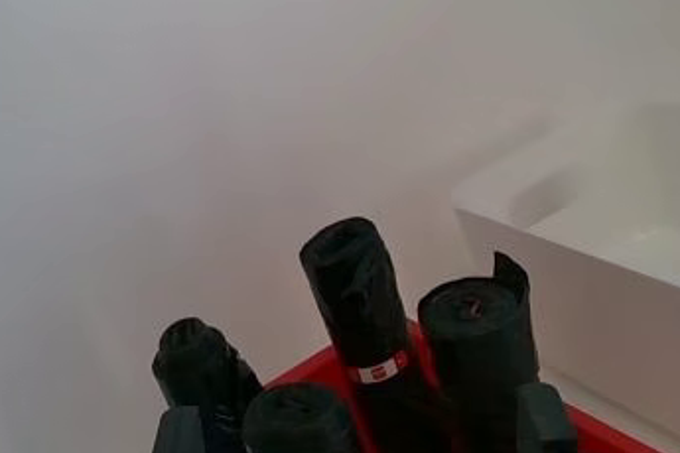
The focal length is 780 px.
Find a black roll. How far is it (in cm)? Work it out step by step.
Location: (345, 260)
Edges: (344, 365), (409, 341)
Apparent size = sqrt((409 - 344)^2 + (365 - 341)^2) = 69 px
True size: about 3.7 cm
Distance from the camera = focal length * true size / apparent size = 780 * 3.7 / 69 = 41.8 cm
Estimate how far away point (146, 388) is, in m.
0.531
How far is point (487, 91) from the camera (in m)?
0.631
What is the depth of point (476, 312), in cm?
31.5
